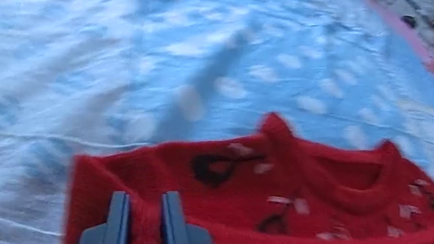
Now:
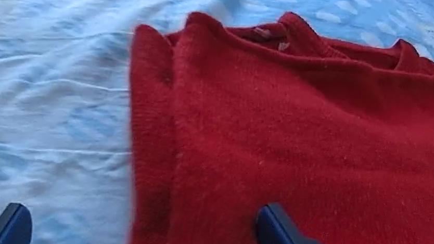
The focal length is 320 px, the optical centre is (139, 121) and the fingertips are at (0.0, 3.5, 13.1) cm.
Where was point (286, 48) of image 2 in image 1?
[267, 170]
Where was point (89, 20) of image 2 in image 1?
[27, 102]
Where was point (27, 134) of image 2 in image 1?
out of view
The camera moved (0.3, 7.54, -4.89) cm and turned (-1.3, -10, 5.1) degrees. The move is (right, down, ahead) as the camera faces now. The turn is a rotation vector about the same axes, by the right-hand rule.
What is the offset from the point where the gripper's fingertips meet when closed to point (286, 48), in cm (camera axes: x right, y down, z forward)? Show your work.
Match in image 1: (267, 170)
Lens distortion: too large to triangulate
Depth ~ 22.6 cm
Right of the camera ~ 11.5 cm
Down from the camera ~ -5.7 cm
Offset = (right, down, depth) - fingertips = (11.5, -5.7, 22.6) - (0.0, 3.5, 13.1) = (11.5, -9.2, 9.5) cm
Would closing now pinch that exact spot? no
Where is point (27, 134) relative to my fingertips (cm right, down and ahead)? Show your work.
Match in image 1: out of view, so can't triangulate
Depth ~ 17.4 cm
Right of the camera ~ -6.4 cm
Down from the camera ~ 0.7 cm
Offset = (right, down, depth) - fingertips = (-6.4, 0.7, 17.4) - (0.0, 3.5, 13.1) = (-6.4, -2.8, 4.3) cm
Would closing now pinch that exact spot? no
